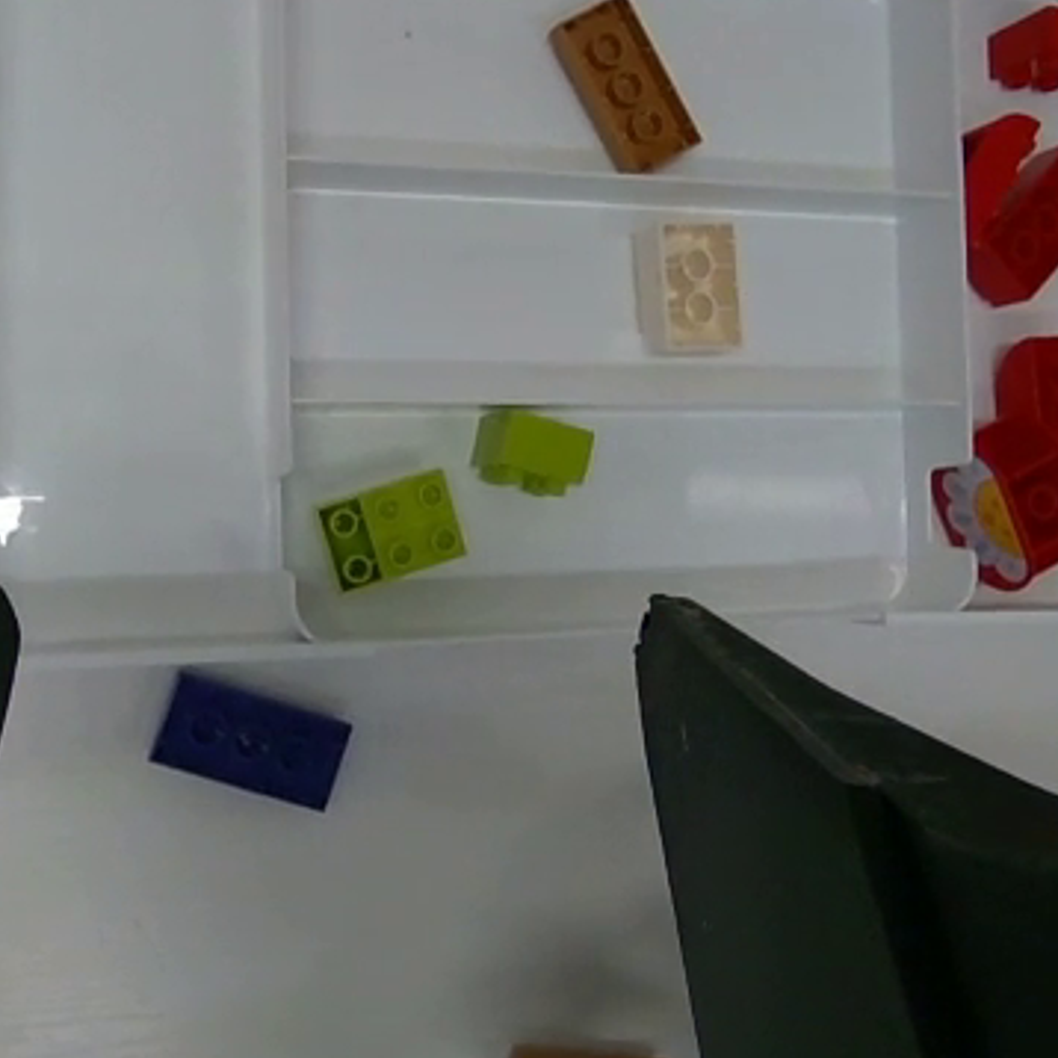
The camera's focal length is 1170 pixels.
Input: Roughly how long would you say the dark blue brick located at column 246, row 737 is?
1) 6 centimeters
2) 3 centimeters
Output: 1
Input: Measure the width of the dark blue brick located at column 246, row 737 from the image.
1) 3 centimeters
2) 5 centimeters
Output: 1
Input: So how far away from us is the white tray in this picture?
1) 80 centimeters
2) 40 centimeters
3) 10 centimeters
4) 20 centimeters
Output: 2
Input: Identify the one closer to the camera: the red bricks or the dark blue brick located at column 246, row 737.
1) the red bricks
2) the dark blue brick
Output: 2
Input: Quick one: depth of the tan brick located at column 690, row 285?
1) 42 centimeters
2) 29 centimeters
Output: 1
